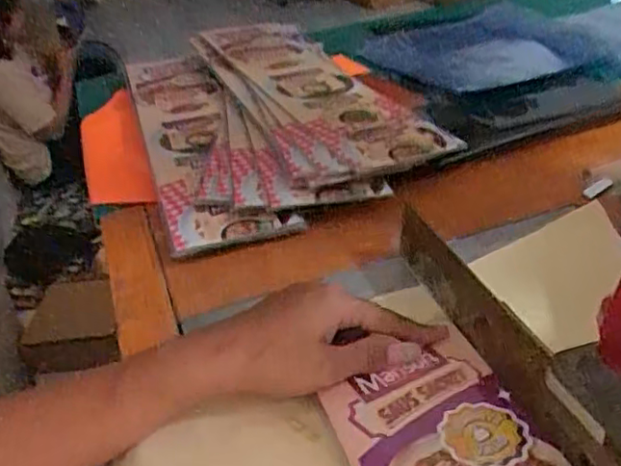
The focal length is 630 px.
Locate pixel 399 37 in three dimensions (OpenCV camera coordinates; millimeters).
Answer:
(154, -340, 1095)

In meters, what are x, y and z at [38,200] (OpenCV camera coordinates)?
(-1.166, -0.138, 2.701)

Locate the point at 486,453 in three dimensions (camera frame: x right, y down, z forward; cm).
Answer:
(10.8, 13.6, 38.8)

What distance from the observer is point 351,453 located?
39.2cm

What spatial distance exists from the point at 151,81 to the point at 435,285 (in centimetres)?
71.5

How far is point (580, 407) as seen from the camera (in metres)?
0.31

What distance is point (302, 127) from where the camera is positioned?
739 millimetres

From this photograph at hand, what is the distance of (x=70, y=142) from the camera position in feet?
8.63

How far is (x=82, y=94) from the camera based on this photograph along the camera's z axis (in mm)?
1089

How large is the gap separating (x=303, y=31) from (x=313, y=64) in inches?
7.73

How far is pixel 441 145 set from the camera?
0.67 meters

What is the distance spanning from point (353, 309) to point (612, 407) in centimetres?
19.4

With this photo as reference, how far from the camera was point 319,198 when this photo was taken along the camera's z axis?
64.7 centimetres

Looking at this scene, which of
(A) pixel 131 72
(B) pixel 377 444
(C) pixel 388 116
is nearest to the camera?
(B) pixel 377 444

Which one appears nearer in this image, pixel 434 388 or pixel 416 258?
pixel 434 388

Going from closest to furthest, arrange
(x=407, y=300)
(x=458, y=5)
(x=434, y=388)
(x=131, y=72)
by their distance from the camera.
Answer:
(x=434, y=388) → (x=407, y=300) → (x=458, y=5) → (x=131, y=72)

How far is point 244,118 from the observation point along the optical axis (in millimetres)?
889

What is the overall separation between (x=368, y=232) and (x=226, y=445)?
26.0 centimetres

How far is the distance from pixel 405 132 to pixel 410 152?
2.85 inches

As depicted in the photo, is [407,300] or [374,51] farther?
[374,51]

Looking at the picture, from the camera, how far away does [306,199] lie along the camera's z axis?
2.102 feet

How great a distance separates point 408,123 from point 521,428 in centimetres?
40.9

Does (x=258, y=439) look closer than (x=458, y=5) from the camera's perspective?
Yes
